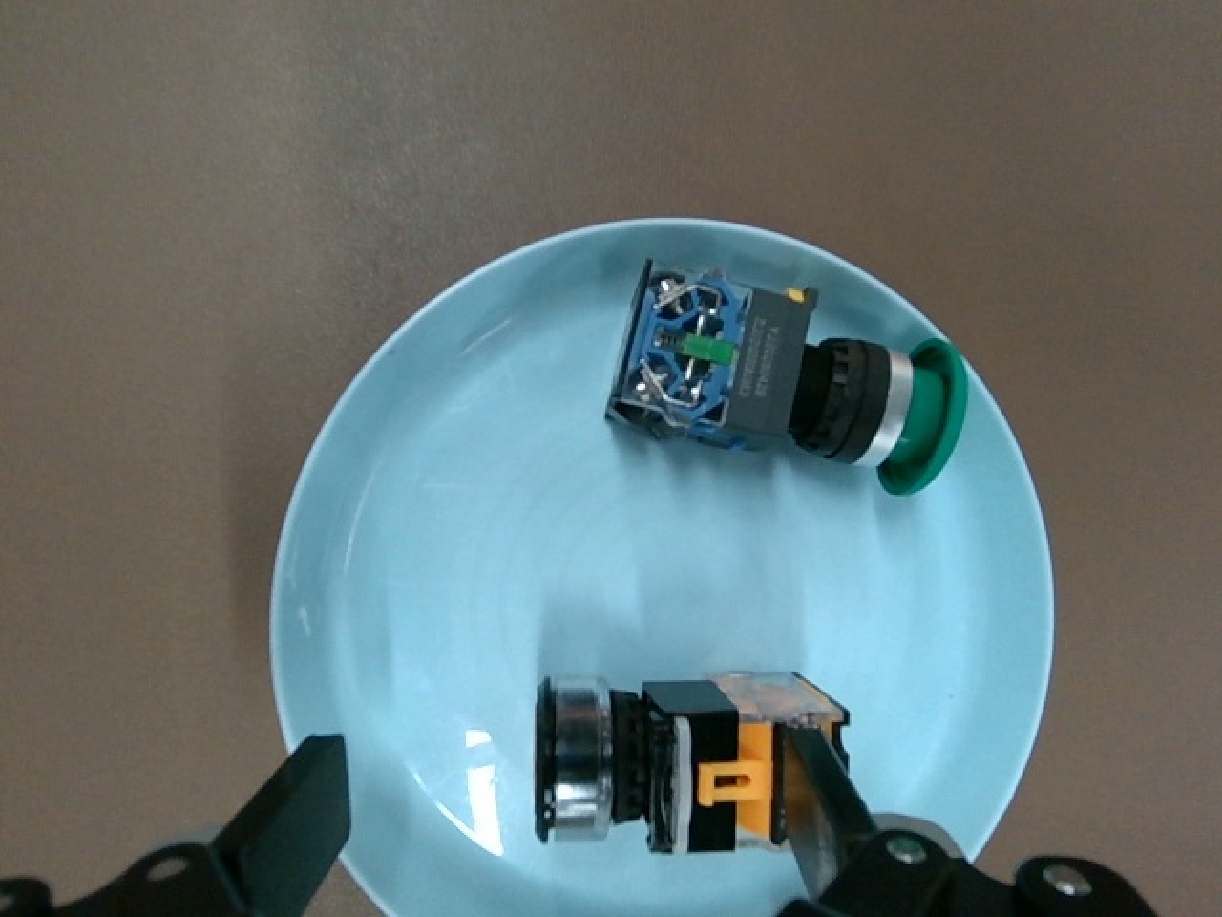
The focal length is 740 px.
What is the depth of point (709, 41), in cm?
19.7
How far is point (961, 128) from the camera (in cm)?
20.6
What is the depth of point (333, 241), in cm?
18.1
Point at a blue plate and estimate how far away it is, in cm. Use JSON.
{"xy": [489, 539], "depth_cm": 18.1}
